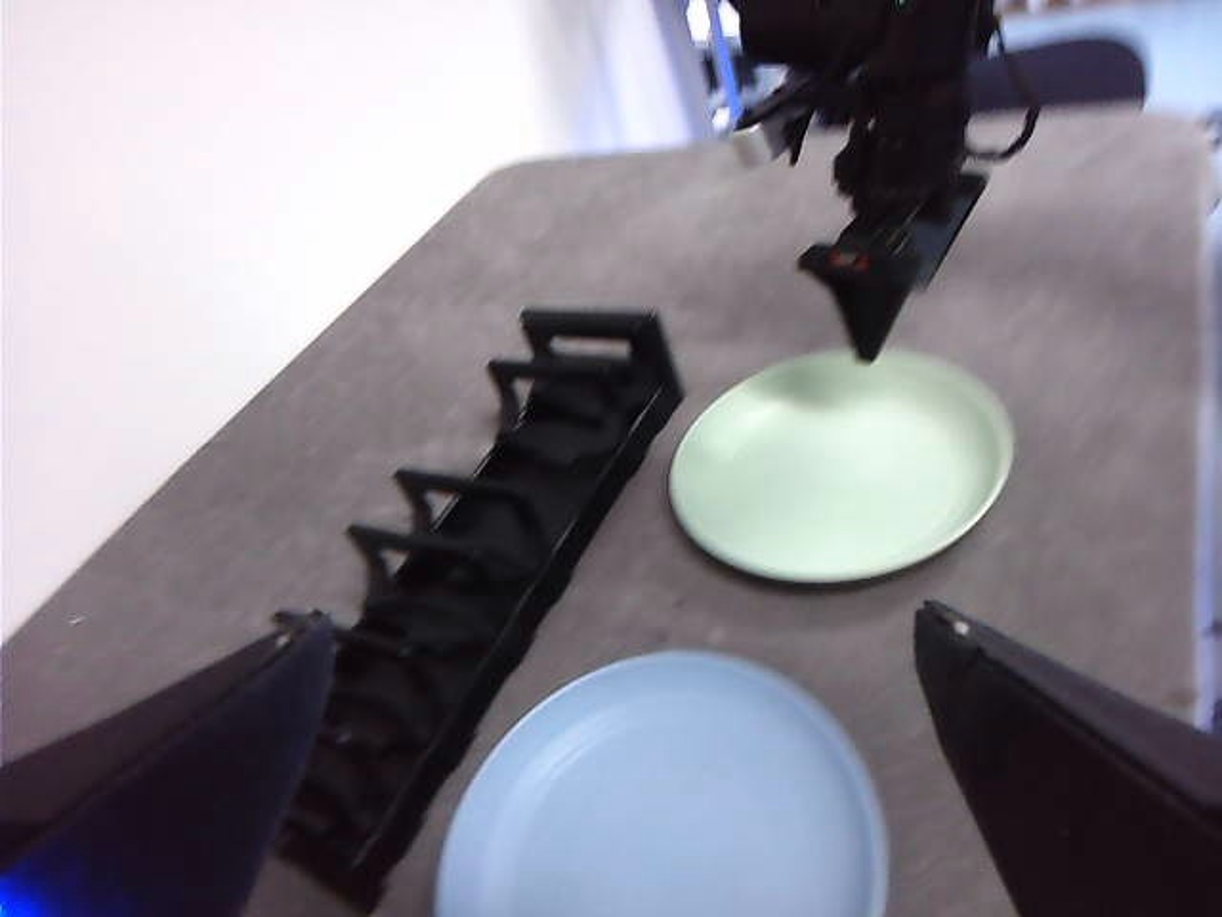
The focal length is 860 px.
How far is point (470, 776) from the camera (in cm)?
46.6
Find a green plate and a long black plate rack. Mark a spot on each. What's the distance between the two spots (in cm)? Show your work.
Green plate: pixel (833, 469), depth ≈ 54.9 cm
Long black plate rack: pixel (464, 583), depth ≈ 53.5 cm
Offset across the image ≈ 24.2 cm
Depth offset = 54.9 - 53.5 = 1.4 cm
Straight-line distance = sqrt(offset across the image^2 + depth offset^2) = sqrt(24.2^2 + 1.4^2) = 24.2 cm
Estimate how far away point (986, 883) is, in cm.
35.8
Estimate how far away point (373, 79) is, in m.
0.94
